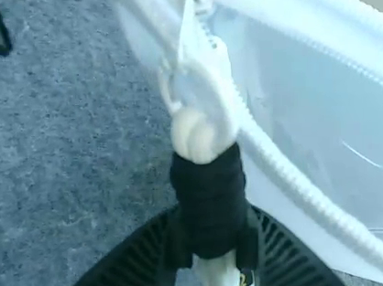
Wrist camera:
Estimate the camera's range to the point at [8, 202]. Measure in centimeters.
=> 23.2 centimeters.
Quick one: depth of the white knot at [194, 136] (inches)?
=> 3.8 inches.
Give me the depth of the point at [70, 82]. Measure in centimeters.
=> 28.9 centimeters.
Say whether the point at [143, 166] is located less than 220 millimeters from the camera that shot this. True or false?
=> False.
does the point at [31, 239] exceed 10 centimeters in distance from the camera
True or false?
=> True.
